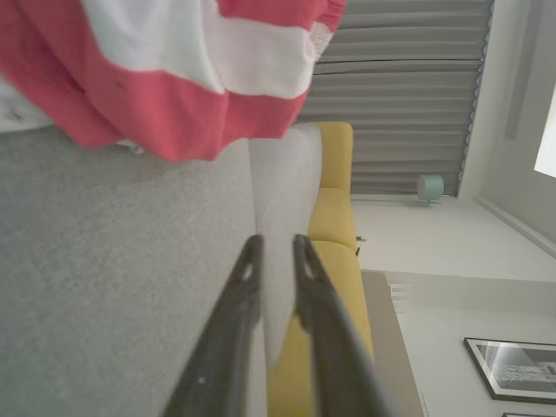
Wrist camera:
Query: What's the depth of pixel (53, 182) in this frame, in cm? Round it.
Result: Around 11 cm
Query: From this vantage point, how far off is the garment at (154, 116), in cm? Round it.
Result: Around 10 cm
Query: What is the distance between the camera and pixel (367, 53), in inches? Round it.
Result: Around 127 in
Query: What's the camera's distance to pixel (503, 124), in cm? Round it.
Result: Around 314 cm
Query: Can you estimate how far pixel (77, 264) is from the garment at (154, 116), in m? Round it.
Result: Around 0.07 m
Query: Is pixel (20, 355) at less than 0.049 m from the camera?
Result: Nope
